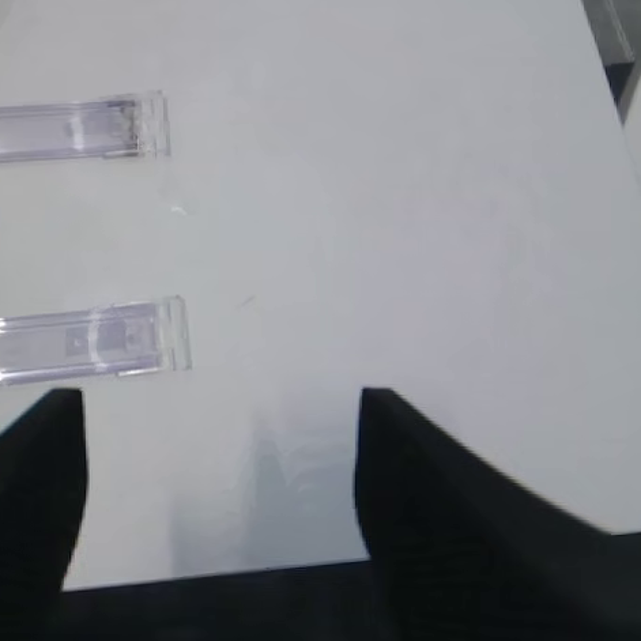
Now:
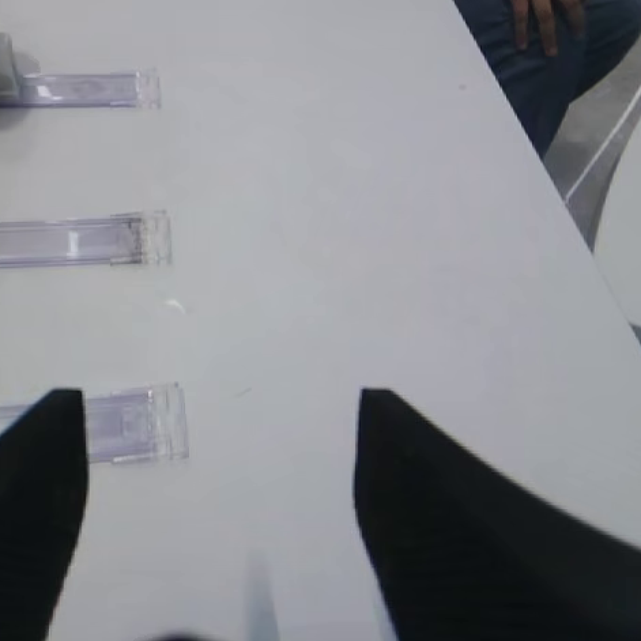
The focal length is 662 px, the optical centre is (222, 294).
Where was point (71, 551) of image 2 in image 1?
on the gripper
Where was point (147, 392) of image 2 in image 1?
[149, 305]
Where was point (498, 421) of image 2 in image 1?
[500, 327]
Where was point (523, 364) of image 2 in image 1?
[533, 265]
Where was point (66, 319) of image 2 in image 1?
[61, 222]
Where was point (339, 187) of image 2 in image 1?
[356, 54]
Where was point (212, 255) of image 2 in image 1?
[214, 144]
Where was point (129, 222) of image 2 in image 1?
[122, 105]
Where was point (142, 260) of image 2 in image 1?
[138, 152]
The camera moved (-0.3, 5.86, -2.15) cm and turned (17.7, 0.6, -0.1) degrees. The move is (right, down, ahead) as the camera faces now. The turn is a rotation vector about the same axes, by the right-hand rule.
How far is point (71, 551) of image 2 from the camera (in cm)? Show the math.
In image 1: it moves with the camera, so can't triangulate
Estimated depth ≈ 11.0 cm
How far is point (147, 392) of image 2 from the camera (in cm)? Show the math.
In image 1: (149, 305)
Lens distortion: small
With the camera's turn undone = (149, 305) rotated by (-17.7, -0.6, 0.1) degrees = (137, 517)
Parallax in y = 517 − 392 = 125 px
Pixels from centre = 517 − 294 = 223 px
Depth = (focal length × move down − pixels from centre × move ahead) / parallax = (662 × 5.86 − 223 × (-2.15)) / 125 = (3879.32 − (-479.45)) / 125 = 4358.77 / 125 = 34.9 cm
